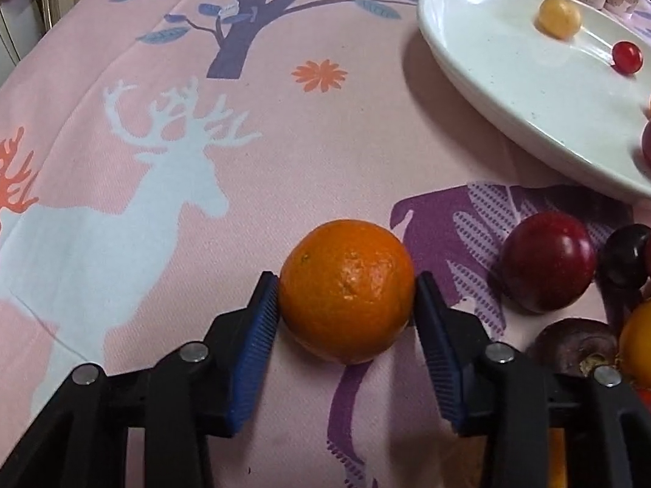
* **true width of the large orange near (349, 276):** 0.04 meters
* **the large orange near (349, 276) observed depth:** 0.10 meters
* **camera range to the white plate:** 0.21 meters
